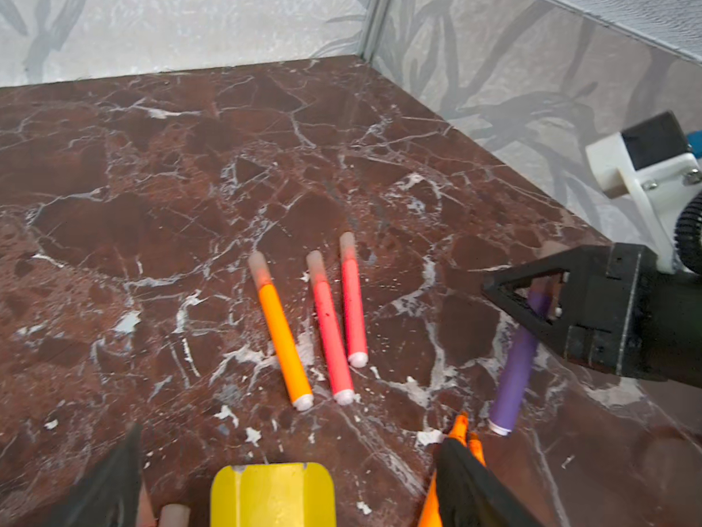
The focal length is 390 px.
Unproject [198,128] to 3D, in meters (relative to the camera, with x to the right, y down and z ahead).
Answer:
(-0.195, -0.160, 0.460)

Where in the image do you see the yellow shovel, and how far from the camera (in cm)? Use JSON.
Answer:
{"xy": [274, 524], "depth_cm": 22.3}

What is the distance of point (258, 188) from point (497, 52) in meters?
0.477

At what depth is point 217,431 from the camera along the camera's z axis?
25.6cm

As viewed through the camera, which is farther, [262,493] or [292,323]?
[292,323]

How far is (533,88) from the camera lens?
0.641 metres

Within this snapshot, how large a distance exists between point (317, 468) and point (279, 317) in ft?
0.358

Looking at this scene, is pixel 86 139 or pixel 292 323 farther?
pixel 86 139

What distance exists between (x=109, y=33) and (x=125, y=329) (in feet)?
1.424

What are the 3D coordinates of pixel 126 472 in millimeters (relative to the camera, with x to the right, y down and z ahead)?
(-50, 43, 81)

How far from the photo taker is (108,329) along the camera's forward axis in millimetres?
270

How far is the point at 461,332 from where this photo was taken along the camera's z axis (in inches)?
14.97

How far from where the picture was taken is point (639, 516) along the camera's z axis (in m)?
0.323

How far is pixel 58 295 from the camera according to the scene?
0.894ft

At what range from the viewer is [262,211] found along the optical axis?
1.318ft

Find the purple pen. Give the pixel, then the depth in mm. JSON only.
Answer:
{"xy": [515, 369], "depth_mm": 306}

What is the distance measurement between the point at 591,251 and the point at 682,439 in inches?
9.00

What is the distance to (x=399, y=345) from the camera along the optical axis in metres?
0.348

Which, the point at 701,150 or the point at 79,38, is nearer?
the point at 701,150

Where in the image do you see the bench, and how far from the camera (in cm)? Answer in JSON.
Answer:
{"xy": [38, 166], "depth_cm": 34.3}
